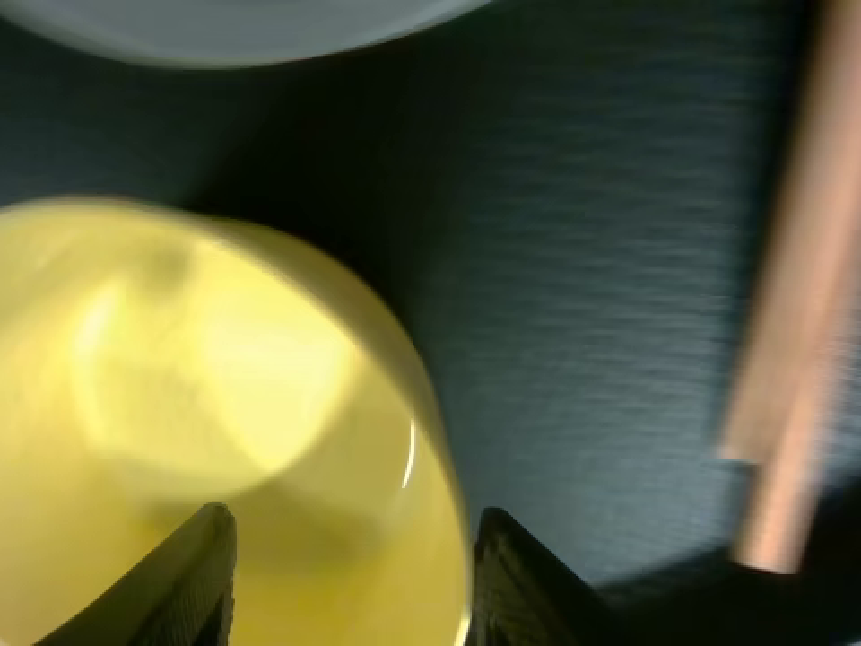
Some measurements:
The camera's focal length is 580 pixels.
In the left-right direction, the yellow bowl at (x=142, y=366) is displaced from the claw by 0.05 m to the left.
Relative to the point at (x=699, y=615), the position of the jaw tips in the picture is higher.
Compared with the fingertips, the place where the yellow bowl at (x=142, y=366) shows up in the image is higher.
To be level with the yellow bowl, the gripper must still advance 0.05 m.
